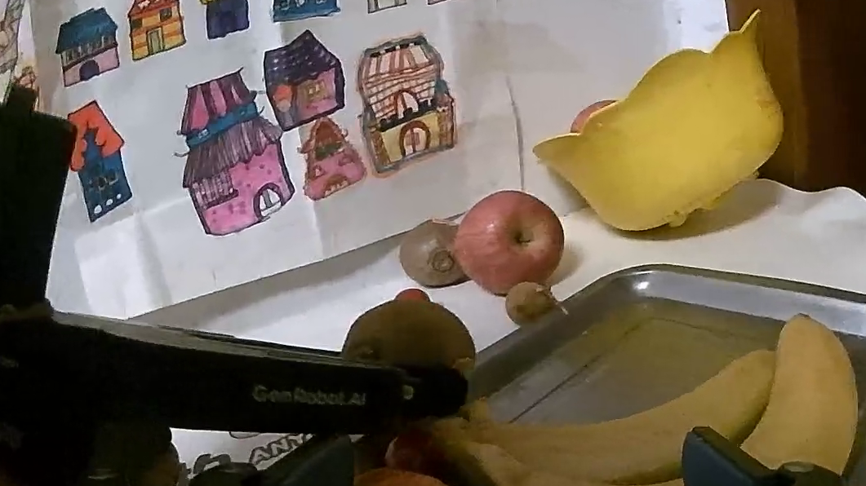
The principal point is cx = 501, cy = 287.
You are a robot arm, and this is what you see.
What is the camera-relative position of the apple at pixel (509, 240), in m, with the axes x right, y down, z forward? (-0.005, -0.032, 0.395)
camera frame is x right, y down, z forward. where is the poster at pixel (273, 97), in m? (-0.175, -0.139, 0.401)
